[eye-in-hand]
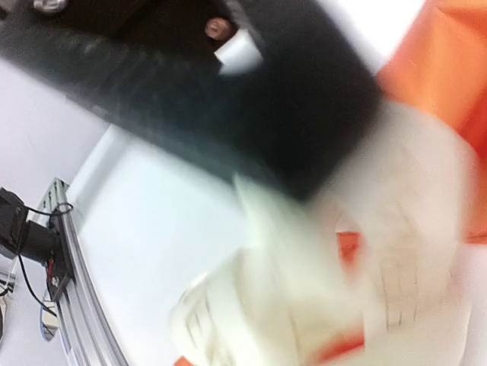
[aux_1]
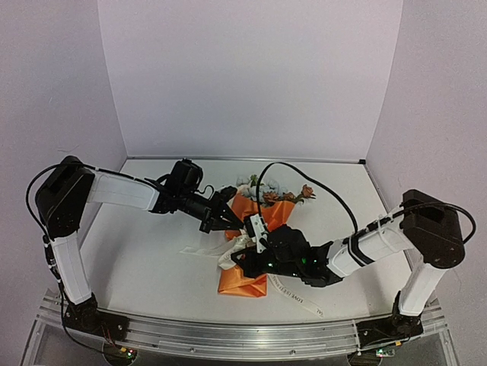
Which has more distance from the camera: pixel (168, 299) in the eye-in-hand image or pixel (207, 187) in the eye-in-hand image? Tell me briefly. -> It would be pixel (207, 187) in the eye-in-hand image.
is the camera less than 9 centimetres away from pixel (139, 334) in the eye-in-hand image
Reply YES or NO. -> NO.
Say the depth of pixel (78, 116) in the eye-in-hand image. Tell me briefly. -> I'd estimate 46.5 centimetres.
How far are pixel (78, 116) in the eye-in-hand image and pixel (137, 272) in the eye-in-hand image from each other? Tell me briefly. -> Close to 38.3 centimetres.
